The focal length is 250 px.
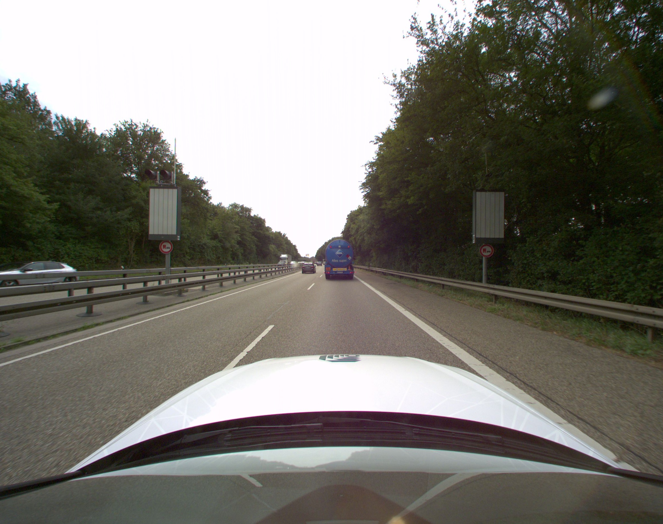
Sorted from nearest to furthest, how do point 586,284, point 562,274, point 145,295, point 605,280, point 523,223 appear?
1. point 605,280
2. point 586,284
3. point 562,274
4. point 145,295
5. point 523,223

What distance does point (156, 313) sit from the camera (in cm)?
787

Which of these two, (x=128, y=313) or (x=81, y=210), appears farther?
(x=81, y=210)

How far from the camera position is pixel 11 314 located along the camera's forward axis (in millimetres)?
5047

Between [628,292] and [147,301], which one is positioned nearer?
[628,292]

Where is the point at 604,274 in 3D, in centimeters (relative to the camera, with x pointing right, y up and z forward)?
(735, -39, 679)

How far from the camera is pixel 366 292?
1233 centimetres

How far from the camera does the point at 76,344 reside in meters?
4.75

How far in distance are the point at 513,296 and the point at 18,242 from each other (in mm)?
32062

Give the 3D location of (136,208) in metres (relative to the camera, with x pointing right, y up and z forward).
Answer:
(-23.29, 5.98, 28.99)

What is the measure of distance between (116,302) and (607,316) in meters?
13.4

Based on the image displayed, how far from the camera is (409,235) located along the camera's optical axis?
76.8ft

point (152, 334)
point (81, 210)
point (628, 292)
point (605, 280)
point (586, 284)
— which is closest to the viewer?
point (152, 334)

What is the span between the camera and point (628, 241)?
6290 millimetres

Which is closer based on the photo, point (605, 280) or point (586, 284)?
point (605, 280)

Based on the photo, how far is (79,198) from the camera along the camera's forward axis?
74.9ft

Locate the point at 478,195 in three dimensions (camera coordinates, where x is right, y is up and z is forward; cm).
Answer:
(627, 281, 1093)

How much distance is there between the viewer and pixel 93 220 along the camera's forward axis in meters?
25.4

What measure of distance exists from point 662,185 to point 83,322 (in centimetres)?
1472

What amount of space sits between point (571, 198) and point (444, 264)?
31.2ft

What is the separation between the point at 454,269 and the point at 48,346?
656 inches

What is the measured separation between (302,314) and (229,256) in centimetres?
5595

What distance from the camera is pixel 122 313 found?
7403 millimetres
